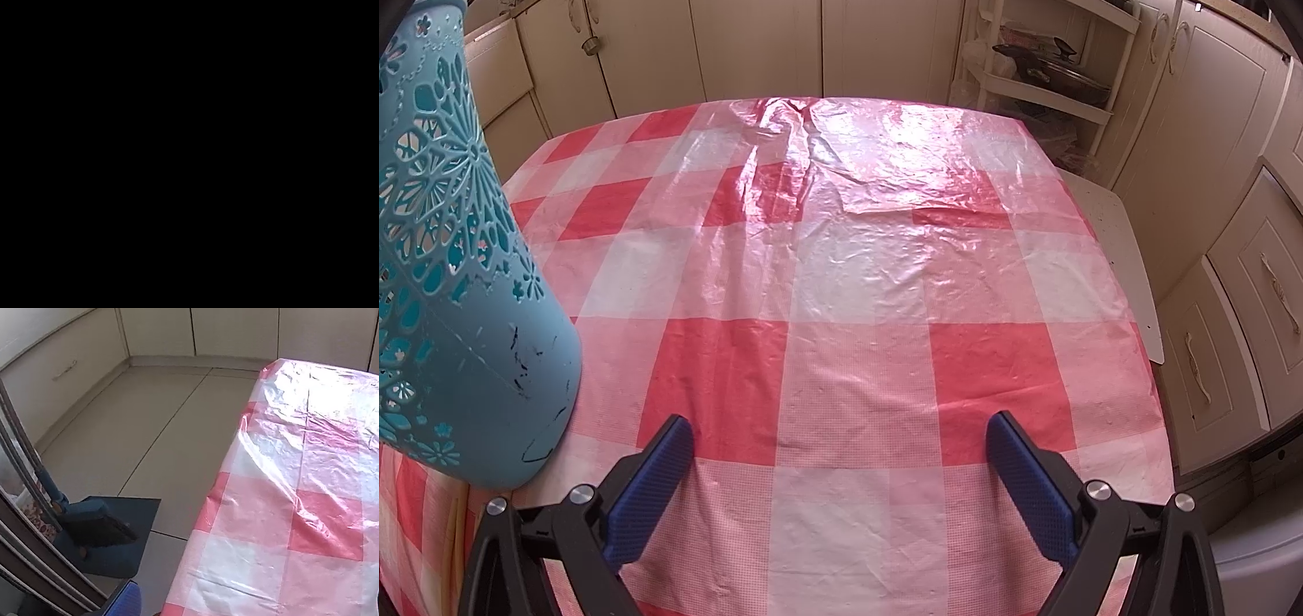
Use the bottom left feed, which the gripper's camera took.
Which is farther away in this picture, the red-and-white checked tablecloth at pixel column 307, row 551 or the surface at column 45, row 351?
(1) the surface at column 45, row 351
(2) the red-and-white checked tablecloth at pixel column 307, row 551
(1) the surface at column 45, row 351
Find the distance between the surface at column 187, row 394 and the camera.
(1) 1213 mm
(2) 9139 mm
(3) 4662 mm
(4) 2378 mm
(1) 1213 mm
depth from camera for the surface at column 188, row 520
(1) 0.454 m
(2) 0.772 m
(2) 0.772 m
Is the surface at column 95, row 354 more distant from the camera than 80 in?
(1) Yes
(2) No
(2) No
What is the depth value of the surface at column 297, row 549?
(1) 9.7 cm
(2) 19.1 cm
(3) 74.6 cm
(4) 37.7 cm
(2) 19.1 cm
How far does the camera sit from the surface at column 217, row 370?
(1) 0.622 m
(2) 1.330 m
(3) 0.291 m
(2) 1.330 m
